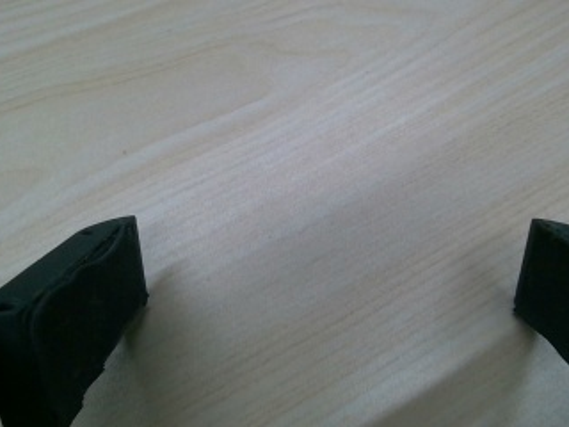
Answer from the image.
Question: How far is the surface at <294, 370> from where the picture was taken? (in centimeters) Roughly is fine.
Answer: 9 centimeters

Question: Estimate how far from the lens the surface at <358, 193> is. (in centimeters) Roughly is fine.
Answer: 11 centimeters

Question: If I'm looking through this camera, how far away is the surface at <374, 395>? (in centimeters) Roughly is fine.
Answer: 9 centimeters

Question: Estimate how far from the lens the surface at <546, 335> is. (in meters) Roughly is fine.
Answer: 0.08 meters

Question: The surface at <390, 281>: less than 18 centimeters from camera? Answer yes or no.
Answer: yes

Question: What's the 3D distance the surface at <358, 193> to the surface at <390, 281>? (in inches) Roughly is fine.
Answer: 1 inch

